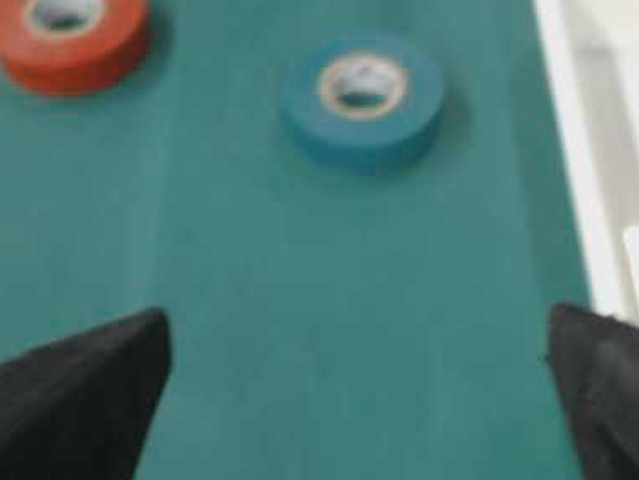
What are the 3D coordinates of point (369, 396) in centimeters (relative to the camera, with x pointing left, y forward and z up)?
(-1.8, 40.4, -5.8)

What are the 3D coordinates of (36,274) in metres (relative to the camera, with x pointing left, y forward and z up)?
(0.113, 0.445, -0.014)

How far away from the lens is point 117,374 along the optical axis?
0.134 m

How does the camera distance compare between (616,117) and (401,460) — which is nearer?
(401,460)

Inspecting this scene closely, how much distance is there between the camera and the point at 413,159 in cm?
47.4

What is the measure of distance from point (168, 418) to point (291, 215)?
104 millimetres

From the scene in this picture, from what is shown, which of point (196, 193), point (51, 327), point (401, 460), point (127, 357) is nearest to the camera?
point (127, 357)

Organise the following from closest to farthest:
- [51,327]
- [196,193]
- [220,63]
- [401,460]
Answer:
[401,460] → [51,327] → [196,193] → [220,63]

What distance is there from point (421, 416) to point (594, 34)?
213mm

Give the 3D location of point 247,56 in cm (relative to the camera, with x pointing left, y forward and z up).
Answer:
(3.3, 51.7, 8.5)

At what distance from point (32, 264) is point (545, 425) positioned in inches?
8.37

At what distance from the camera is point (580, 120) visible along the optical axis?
0.433m

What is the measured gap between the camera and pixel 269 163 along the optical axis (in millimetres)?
476

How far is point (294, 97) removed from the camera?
48.0 centimetres

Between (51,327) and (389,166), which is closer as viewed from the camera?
(51,327)

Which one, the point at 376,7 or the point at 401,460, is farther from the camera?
the point at 376,7

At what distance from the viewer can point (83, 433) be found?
12.3 centimetres

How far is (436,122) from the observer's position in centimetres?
47.7

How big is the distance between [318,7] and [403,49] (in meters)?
0.061

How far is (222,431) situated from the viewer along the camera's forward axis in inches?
15.67

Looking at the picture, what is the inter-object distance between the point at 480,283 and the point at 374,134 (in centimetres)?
8.0

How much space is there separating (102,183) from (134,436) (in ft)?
1.120

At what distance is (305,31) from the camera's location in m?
0.526
